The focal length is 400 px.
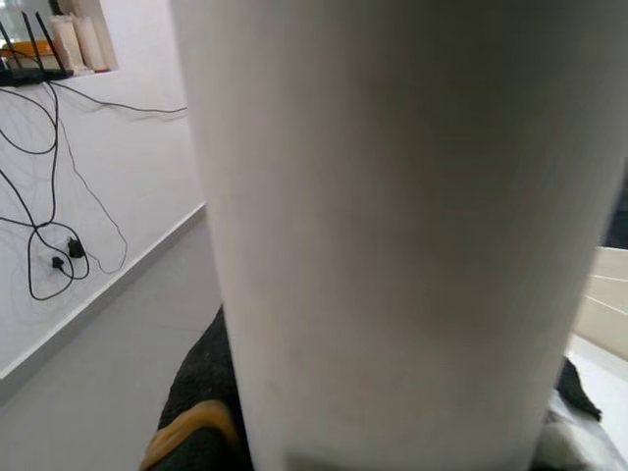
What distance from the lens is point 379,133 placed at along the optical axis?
0.044 metres

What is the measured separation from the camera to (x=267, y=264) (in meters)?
0.052

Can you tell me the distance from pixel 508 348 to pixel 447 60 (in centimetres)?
3.7

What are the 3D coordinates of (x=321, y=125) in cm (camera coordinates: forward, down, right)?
(4.4, -1.2, 0.1)

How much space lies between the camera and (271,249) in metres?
0.050

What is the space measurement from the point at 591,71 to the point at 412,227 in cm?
2.5

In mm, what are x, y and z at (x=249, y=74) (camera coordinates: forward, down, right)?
(45, -18, -8)

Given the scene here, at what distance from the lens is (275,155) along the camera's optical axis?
0.047 m

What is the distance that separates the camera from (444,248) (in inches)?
1.84

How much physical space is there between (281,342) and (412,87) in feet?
0.118

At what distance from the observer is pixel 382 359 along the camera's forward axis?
5.2 centimetres

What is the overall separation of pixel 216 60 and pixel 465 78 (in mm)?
28

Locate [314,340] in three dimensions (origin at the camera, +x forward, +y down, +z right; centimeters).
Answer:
(5.2, 1.4, 0.0)

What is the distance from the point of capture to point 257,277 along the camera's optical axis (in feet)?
0.174

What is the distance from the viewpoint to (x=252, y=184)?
0.161 ft

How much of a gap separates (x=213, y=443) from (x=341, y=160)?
0.046 m

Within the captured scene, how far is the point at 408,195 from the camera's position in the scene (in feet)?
0.148

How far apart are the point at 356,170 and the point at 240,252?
0.065 ft
